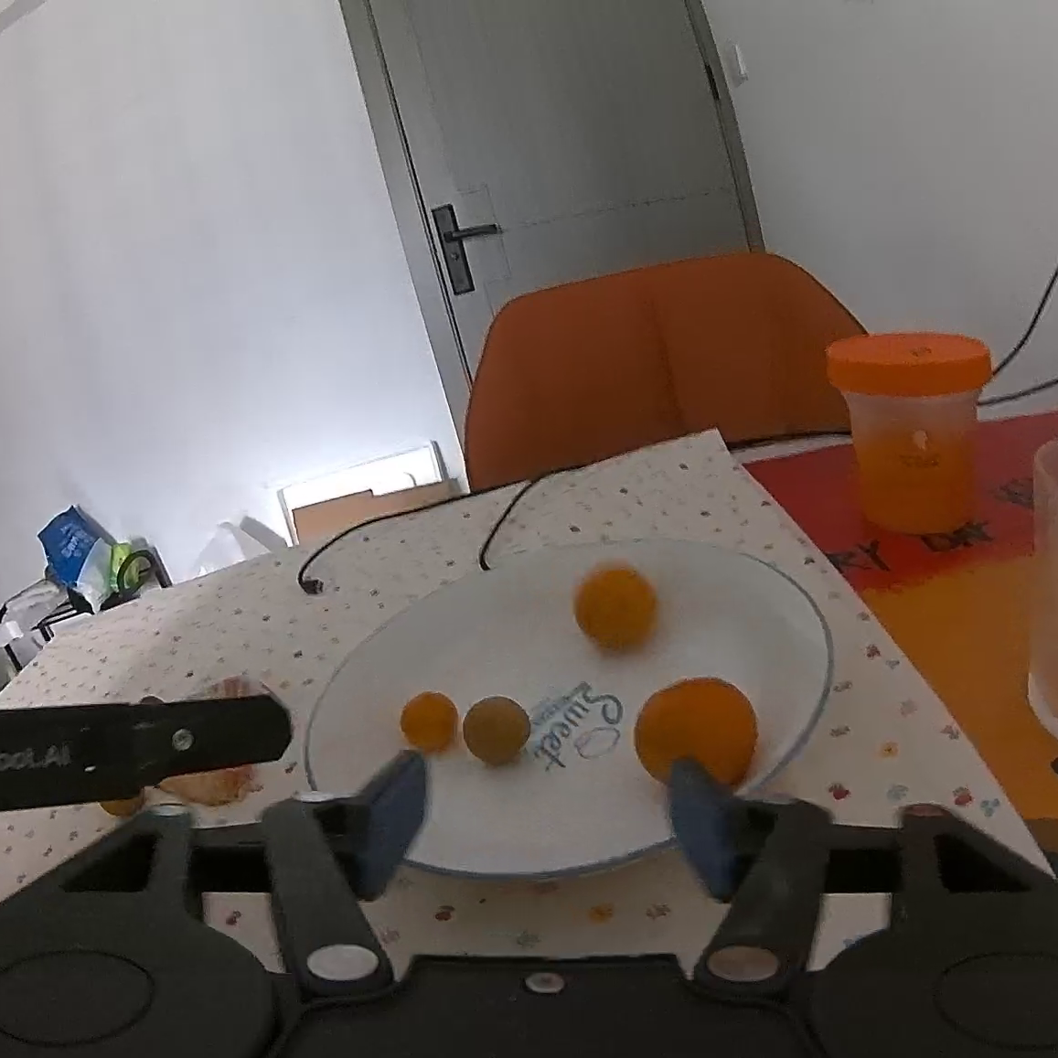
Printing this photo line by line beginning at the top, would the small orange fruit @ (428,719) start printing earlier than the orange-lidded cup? No.
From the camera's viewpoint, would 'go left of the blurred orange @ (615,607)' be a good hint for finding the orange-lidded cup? No.
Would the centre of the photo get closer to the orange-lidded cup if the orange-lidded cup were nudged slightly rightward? No.
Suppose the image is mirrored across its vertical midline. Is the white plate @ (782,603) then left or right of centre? Left.
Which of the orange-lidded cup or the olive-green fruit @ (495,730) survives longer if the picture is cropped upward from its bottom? The orange-lidded cup.
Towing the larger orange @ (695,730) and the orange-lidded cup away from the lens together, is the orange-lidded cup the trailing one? No.
